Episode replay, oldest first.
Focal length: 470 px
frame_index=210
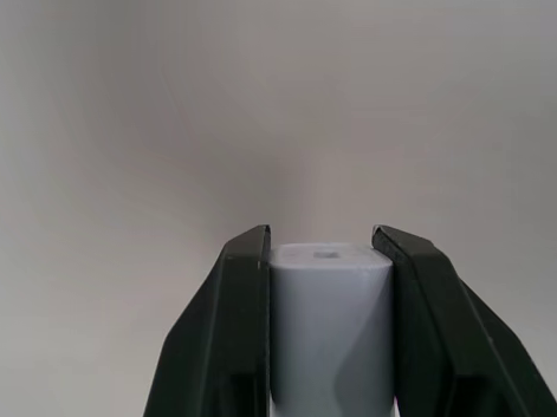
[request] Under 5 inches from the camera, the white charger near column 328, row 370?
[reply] Yes
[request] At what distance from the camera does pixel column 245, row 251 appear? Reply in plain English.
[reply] Close to 3.2 inches.
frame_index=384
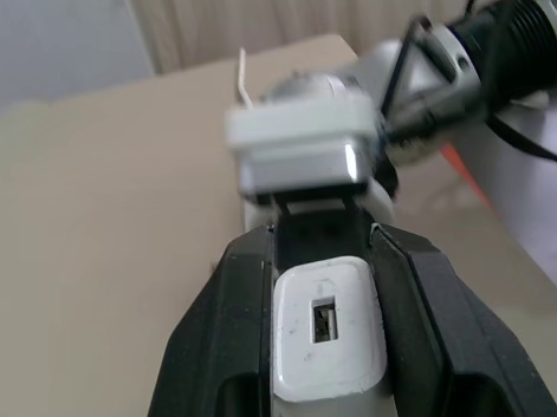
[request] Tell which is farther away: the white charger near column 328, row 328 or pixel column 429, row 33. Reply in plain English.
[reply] Pixel column 429, row 33 is further.
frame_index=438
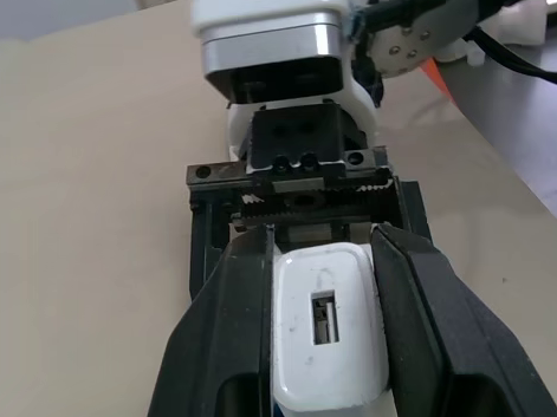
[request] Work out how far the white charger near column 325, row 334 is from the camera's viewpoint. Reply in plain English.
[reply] I'd estimate 3.3 inches.
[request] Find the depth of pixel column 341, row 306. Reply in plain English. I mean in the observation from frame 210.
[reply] Looks like 3.0 inches.
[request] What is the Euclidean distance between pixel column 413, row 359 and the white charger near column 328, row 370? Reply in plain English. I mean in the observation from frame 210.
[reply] About 0.5 inches.
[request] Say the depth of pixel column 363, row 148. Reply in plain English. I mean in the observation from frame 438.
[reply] Looks like 7.4 inches.
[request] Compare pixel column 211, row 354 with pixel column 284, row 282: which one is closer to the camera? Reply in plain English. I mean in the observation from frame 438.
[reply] It's pixel column 211, row 354.
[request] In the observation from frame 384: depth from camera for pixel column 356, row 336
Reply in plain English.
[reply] Close to 3.2 inches.
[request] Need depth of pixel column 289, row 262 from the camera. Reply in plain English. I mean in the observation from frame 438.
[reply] Pixel column 289, row 262 sits about 3.8 inches away.
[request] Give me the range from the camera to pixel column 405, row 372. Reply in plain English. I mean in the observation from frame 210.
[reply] Somewhere near 2.9 inches.
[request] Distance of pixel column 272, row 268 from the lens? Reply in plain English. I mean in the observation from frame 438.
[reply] Estimated at 3.3 inches.
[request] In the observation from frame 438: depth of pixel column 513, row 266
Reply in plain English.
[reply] Roughly 8.1 inches from the viewpoint.
